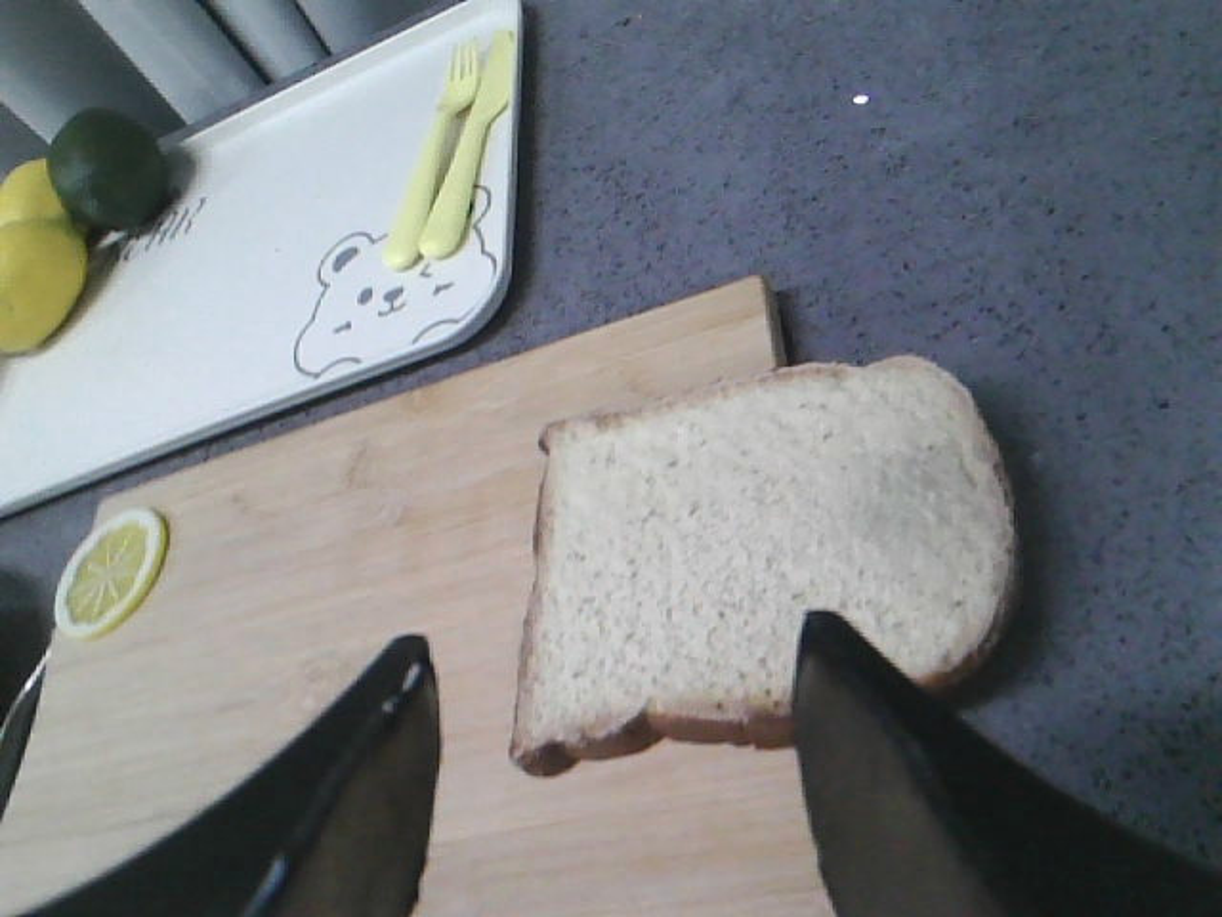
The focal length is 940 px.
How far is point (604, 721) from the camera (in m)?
0.251
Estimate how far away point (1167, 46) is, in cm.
33.0
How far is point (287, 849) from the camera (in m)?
0.070
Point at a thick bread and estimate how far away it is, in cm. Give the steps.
Position in the image: (722, 511)
Endpoints: (536, 587), (1013, 527)
Apparent size = √((1013 - 536)² + (587 - 527)²) = 481 px
Physical size ≈ 13.4 cm
Depth = focal length × physical size / apparent size = 940 × 13.4 / 481 = 26.2 cm
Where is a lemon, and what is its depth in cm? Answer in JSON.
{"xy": [111, 572], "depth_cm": 40.2}
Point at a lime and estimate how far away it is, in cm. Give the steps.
Position in the image: (107, 167)
Endpoints: (69, 210), (147, 132)
Apparent size = √((147 - 69)² + (210 - 132)²) = 110 px
Physical size ≈ 7.0 cm
Depth = focal length × physical size / apparent size = 940 × 7.0 / 110 = 59.8 cm
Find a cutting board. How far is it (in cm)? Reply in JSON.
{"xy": [375, 524], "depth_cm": 35.3}
